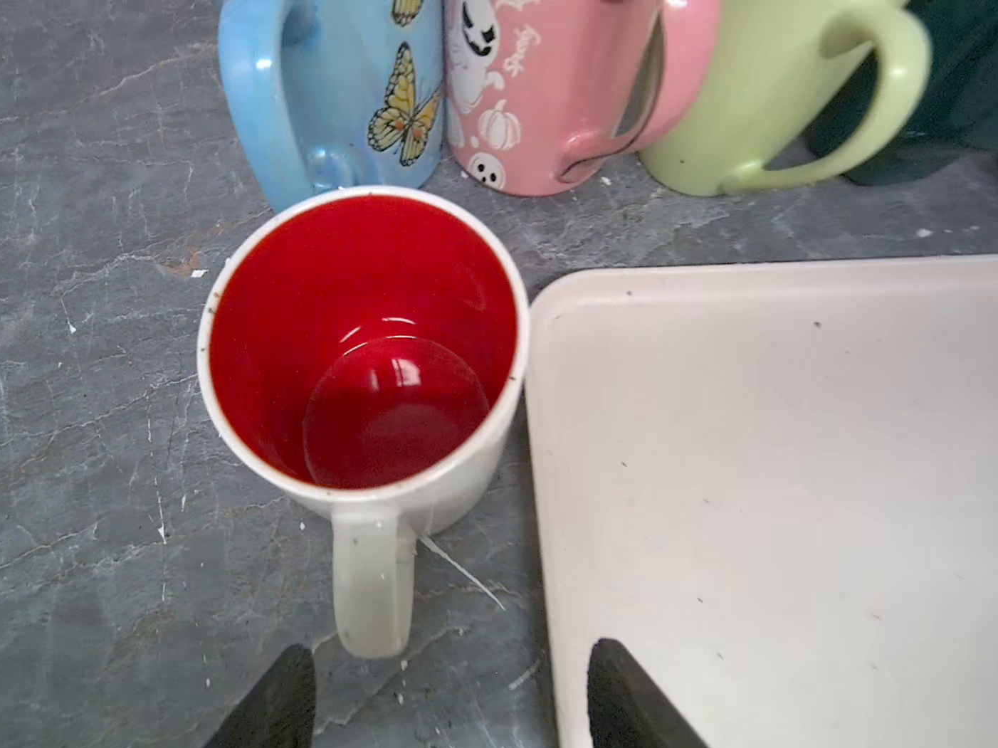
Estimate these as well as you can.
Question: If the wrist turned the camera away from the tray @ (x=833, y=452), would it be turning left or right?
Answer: Left.

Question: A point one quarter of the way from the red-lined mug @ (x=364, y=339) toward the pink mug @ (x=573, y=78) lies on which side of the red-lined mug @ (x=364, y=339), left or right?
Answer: Right.

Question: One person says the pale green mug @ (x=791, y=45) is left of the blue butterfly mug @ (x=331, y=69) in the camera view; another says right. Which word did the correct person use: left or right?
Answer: Right.

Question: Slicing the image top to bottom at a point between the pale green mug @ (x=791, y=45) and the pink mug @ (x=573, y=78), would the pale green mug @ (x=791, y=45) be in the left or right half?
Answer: Right.

